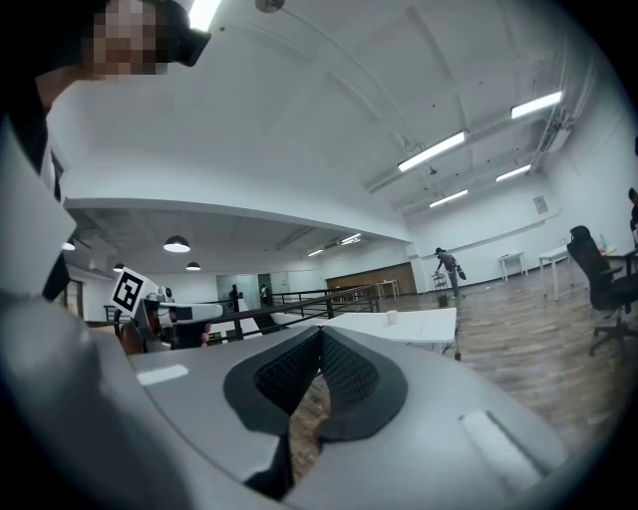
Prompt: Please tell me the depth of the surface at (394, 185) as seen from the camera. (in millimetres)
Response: 3872

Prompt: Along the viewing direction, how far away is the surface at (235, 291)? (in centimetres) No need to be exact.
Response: 632

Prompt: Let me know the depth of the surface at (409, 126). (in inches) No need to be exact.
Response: 82

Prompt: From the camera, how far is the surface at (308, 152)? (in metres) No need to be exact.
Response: 2.62

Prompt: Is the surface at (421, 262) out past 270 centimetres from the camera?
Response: Yes

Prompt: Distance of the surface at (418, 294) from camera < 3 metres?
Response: No

